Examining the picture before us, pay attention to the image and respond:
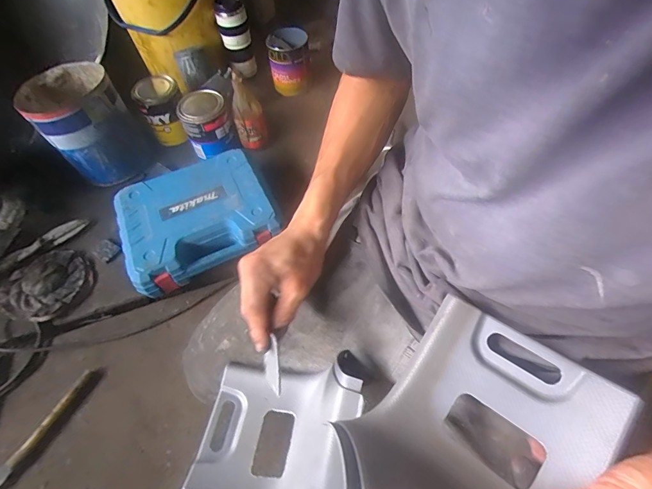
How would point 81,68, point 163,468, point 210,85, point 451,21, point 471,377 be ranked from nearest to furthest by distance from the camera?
point 451,21
point 471,377
point 163,468
point 81,68
point 210,85

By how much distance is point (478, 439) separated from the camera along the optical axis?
30.9 cm

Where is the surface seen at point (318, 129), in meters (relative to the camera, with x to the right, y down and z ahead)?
(-0.018, -0.292, 0.934)

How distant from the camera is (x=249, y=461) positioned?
1.324ft

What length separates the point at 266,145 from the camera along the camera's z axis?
878mm

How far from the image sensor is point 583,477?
24.5cm

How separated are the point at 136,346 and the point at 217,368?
0.753ft

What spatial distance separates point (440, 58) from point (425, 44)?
1.8 centimetres

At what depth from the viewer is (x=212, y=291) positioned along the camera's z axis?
68.3 centimetres

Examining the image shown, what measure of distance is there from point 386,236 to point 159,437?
0.465 metres

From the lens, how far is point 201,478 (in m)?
0.391

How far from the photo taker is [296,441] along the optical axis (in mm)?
406

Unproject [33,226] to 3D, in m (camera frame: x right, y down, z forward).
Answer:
(-0.619, -0.037, 0.784)

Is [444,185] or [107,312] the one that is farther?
[107,312]

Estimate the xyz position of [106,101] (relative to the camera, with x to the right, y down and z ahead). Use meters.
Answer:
(-0.434, -0.283, 0.730)

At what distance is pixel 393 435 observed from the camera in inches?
11.55

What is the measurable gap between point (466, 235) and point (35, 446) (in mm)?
671

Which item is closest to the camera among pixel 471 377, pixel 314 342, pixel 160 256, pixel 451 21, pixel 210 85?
pixel 451 21

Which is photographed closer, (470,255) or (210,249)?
(470,255)

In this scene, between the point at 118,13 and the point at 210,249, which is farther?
the point at 118,13

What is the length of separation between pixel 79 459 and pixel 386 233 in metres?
0.557

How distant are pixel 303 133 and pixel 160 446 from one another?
71.2cm

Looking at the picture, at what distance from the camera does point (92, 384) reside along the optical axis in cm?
59.5
